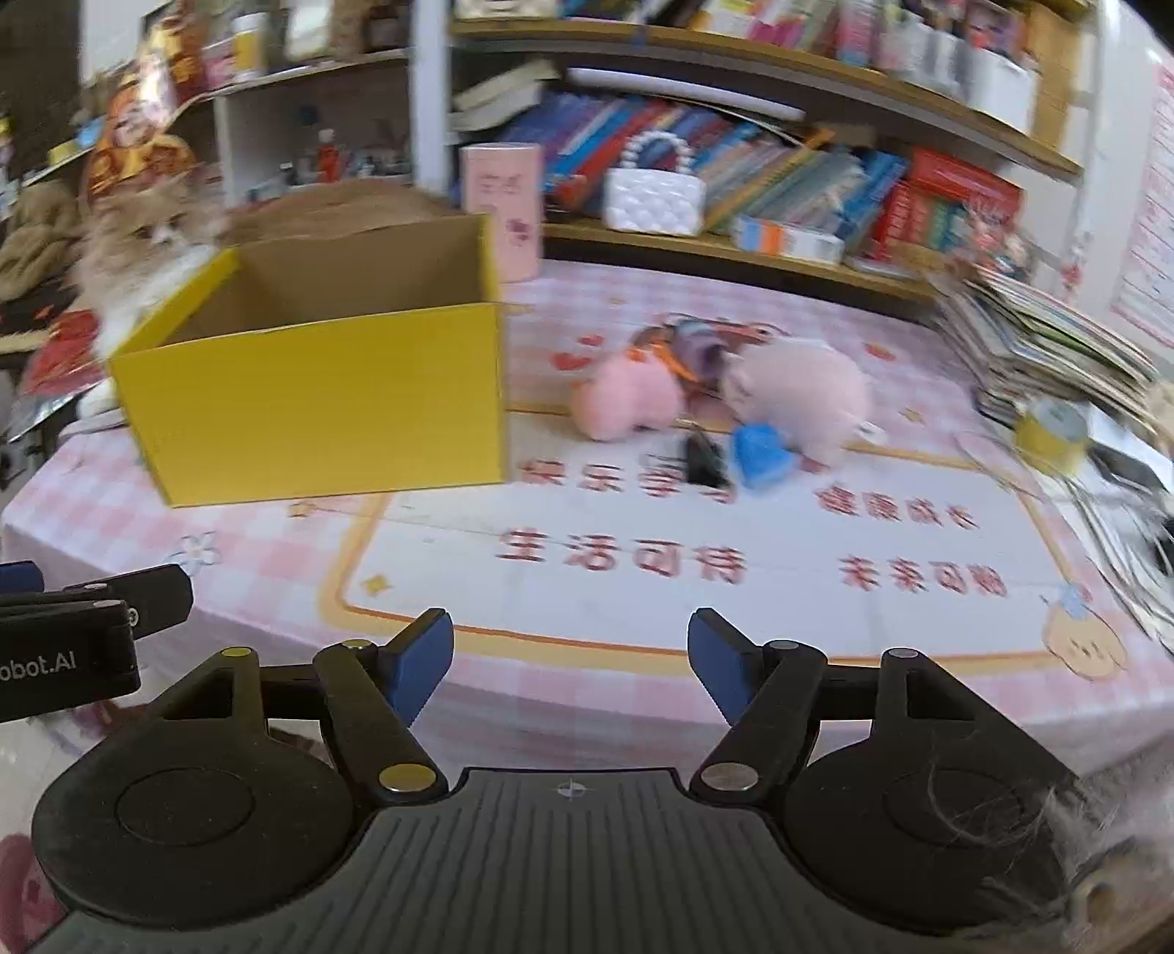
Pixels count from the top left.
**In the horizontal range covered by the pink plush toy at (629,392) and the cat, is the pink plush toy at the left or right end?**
right

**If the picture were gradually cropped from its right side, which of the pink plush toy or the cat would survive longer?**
the cat

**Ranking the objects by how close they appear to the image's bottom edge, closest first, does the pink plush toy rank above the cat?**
yes

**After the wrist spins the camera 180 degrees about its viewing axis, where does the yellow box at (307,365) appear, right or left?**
right

